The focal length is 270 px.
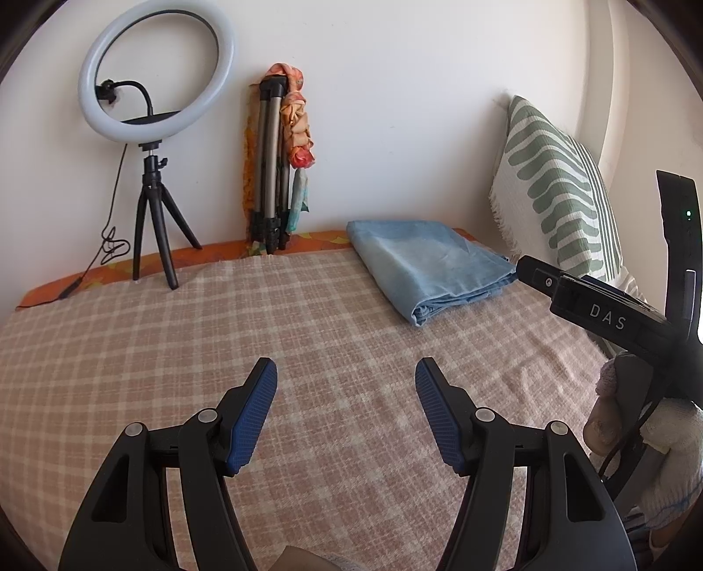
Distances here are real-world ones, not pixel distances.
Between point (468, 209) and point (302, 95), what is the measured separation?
1.625ft

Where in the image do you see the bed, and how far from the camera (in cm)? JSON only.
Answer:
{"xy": [131, 351], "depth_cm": 23.4}

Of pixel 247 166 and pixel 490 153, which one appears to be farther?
pixel 490 153

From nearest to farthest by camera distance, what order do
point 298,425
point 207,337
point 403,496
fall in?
point 403,496
point 298,425
point 207,337

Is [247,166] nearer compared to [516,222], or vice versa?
[247,166]

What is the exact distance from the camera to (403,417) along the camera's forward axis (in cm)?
22.7

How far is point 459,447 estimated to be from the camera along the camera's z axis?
6.3 centimetres

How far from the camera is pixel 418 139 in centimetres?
44.9

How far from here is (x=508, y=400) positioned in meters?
0.249

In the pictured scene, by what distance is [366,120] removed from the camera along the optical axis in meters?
0.389

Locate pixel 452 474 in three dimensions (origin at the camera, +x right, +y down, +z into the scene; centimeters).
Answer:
(9.2, 15.9, 18.2)

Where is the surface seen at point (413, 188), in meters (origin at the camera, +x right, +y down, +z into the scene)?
(0.138, -0.215, 0.520)

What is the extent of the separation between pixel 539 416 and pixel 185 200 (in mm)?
594

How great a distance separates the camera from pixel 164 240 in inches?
12.00

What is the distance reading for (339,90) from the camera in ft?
1.107

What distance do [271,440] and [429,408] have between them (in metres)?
0.161

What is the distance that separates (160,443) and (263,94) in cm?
41.0

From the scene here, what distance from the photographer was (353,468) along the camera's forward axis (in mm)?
185
